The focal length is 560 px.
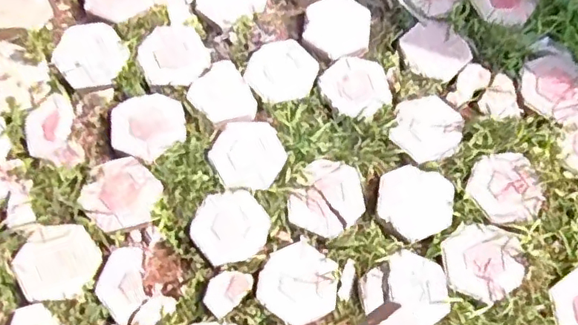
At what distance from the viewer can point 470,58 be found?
5.320 ft

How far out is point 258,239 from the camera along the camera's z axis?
1478 millimetres

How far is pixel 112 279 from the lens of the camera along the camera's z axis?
4.744 feet

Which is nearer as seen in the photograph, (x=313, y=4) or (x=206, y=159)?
(x=206, y=159)

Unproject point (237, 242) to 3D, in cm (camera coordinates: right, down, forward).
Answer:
(-13.5, 21.2, 147.9)

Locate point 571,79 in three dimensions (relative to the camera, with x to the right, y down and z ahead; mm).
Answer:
(795, -234, 1557)

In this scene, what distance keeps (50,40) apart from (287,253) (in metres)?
0.909

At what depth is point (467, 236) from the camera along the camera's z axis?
55.96 inches

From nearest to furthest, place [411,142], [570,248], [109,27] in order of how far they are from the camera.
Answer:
[570,248] → [411,142] → [109,27]

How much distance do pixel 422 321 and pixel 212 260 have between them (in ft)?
1.832

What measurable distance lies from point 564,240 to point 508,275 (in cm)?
17.9

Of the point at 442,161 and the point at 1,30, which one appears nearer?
the point at 442,161

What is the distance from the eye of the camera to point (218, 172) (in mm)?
1549

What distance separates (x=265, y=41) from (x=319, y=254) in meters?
0.672

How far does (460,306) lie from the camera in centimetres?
135.0

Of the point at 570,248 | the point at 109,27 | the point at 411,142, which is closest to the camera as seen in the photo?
the point at 570,248

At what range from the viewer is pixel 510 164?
4.878 ft

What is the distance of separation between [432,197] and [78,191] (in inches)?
37.28

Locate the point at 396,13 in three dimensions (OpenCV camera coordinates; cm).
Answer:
(32.2, -44.1, 169.7)

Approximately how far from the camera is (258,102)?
162.3 centimetres

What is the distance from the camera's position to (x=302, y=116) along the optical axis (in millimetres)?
1597

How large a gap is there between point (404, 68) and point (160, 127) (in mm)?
712
